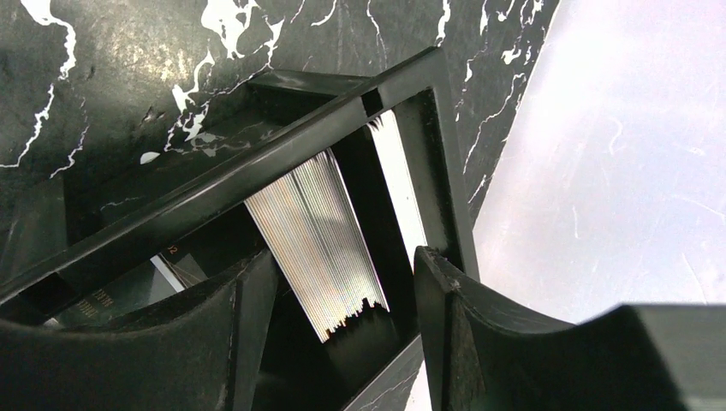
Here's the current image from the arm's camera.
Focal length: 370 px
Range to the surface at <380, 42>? About 19.8 cm.
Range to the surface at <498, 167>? About 32.7 cm.
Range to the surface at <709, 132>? About 24.4 cm.
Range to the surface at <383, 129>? About 13.1 cm.
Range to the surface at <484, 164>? About 29.5 cm.
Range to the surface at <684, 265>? About 24.2 cm.
